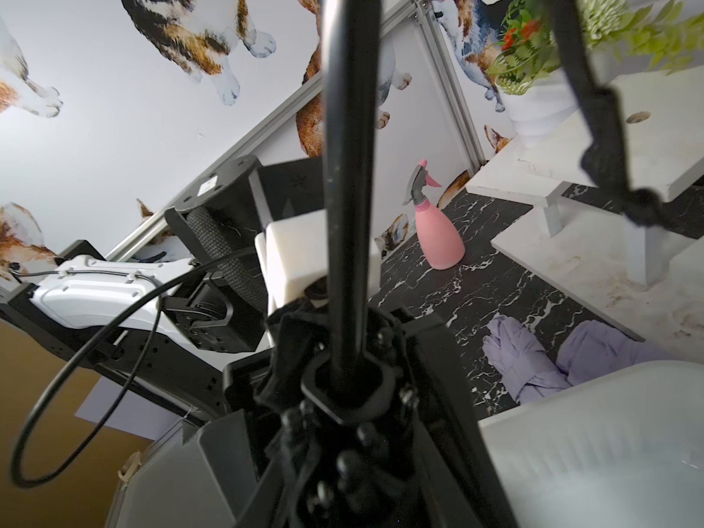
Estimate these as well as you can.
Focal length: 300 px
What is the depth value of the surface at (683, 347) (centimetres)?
31.9

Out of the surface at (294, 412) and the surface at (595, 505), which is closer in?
surface at (294, 412)

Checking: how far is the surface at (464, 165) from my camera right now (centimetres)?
84.9

